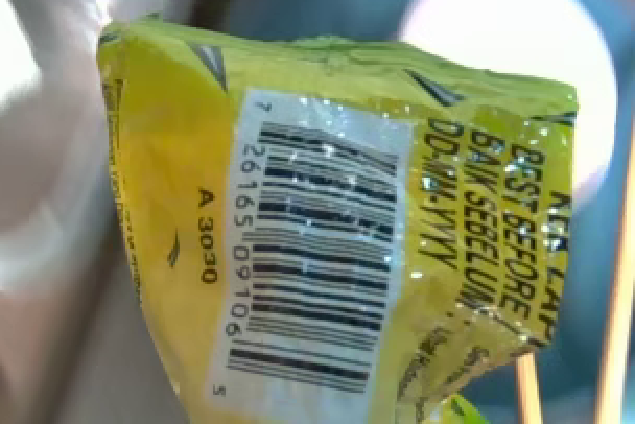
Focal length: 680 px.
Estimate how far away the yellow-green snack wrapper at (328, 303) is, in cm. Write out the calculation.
Real span ≈ 4.5 cm
Edges: (141, 296), (556, 313)
Apparent span = √((556 - 141)² + (313 - 296)²) = 415 px
Distance = focal length × real span / apparent span = 680 × 4.5 / 415 = 7.4 cm
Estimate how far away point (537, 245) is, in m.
0.073
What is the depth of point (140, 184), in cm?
7.5
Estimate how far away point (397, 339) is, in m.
0.069
